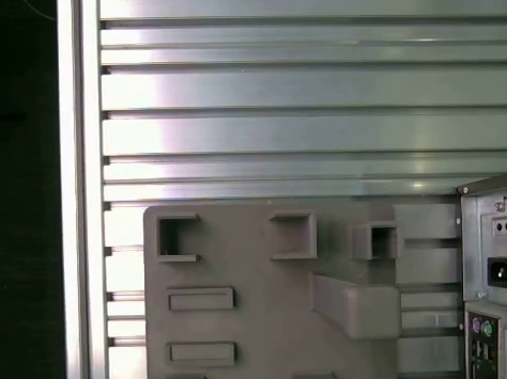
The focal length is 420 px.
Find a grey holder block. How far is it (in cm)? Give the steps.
Pixel: (366, 311)
Opposite edges: (350, 337), (358, 285)
Size in the image = sqrt((358 - 350)**2 + (337 - 285)**2) = 53 px
Real size ~ 2.9 cm
Distance = focal length * real size / size in the image = 420 * 2.9 / 53 = 23.0 cm
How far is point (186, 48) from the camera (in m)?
0.37
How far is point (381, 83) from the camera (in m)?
0.37
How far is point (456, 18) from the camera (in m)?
0.37
